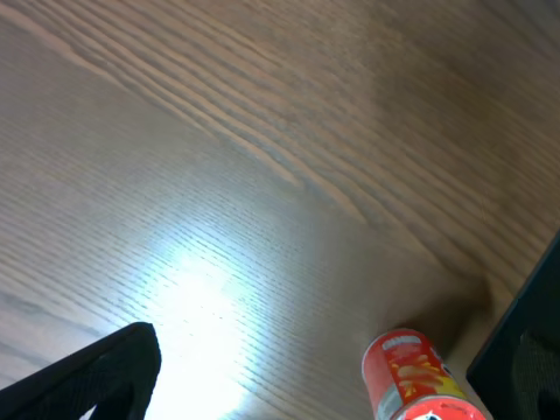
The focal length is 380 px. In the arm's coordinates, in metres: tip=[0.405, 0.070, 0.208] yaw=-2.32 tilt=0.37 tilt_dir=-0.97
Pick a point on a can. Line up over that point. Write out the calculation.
Can: pixel (415, 392)
Spot straight below the gripper: (310, 225)
Gap right in the image ≈ 0.065 m
Gap up in the image ≈ -0.094 m
Image right, in the arm's axes = (cos(yaw), sin(yaw)) = (cos(-2.32), sin(-2.32)) = (-0.681, -0.732)
Image up, in the arm's axes = (-sin(yaw), cos(yaw)) = (0.732, -0.681)
Move = gap right × image right + gap up × image up = 0.065 × (-0.681, -0.732) + (-0.094) × (0.732, -0.681) = (-0.113, 0.016) m
Goal = tip + move = (0.405, 0.070) + (-0.113, 0.016) = (0.292, 0.086) m
Distance to move = √((-0.113)² + 0.016²) = 0.114 m
Already lined up (within 0.02 m)? 0.114 ≥ 0.02, so no
